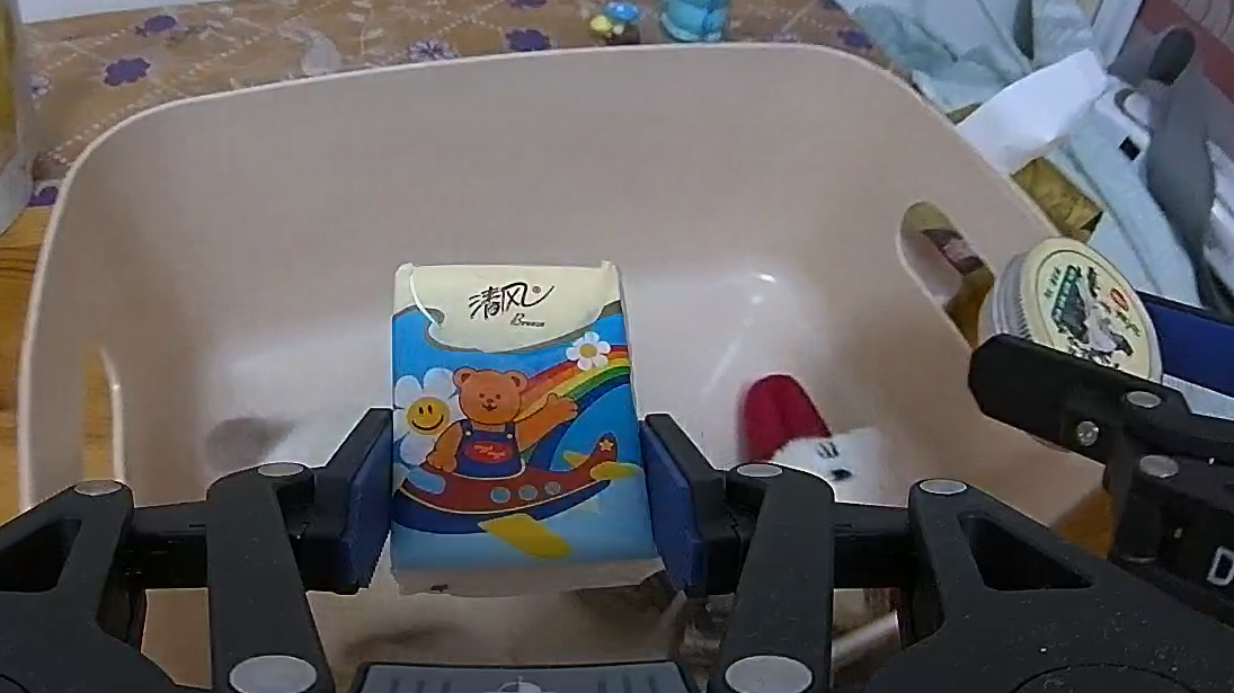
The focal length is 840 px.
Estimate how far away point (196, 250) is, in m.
0.28
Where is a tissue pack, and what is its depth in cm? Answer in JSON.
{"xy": [515, 416], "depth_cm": 14.1}
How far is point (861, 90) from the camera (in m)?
0.31
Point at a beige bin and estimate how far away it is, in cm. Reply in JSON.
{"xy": [228, 242], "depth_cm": 28.4}
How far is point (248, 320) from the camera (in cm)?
30.9
